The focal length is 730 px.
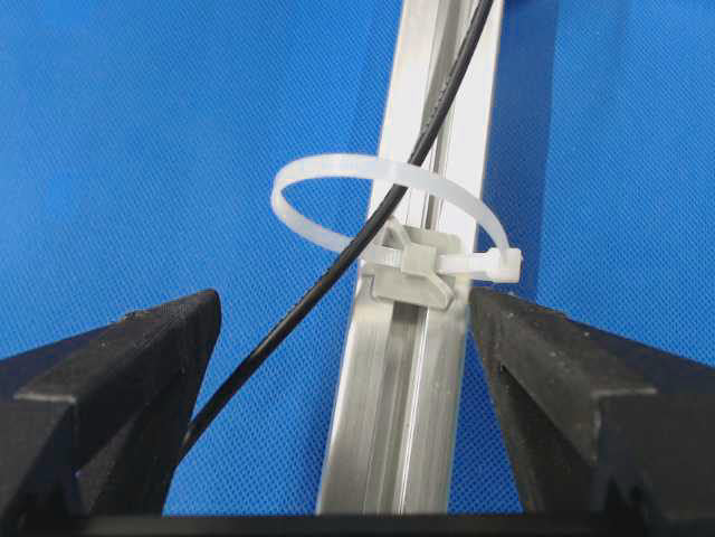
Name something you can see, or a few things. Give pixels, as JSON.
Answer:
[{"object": "wire", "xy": [397, 190]}]

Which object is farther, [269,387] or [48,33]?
[48,33]

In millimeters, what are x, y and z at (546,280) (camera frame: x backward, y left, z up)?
(-213, -57, -1)

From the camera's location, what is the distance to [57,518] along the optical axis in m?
0.086

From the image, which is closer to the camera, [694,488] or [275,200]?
[694,488]

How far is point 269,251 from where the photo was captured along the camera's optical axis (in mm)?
214

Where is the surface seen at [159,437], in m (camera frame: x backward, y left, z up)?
(-0.125, 0.033, -0.027)

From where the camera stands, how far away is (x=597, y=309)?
21.1 centimetres

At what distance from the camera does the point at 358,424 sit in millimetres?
169

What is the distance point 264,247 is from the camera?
21.5 cm

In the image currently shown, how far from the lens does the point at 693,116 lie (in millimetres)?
234

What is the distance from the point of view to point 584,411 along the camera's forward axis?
0.316 ft

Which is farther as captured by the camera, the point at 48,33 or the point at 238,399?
the point at 48,33

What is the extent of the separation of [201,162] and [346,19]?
2.80 inches

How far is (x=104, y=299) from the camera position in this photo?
208 mm

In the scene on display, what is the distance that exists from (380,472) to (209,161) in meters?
0.110

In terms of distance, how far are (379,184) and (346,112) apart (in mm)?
49

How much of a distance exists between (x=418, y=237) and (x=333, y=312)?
0.040 m
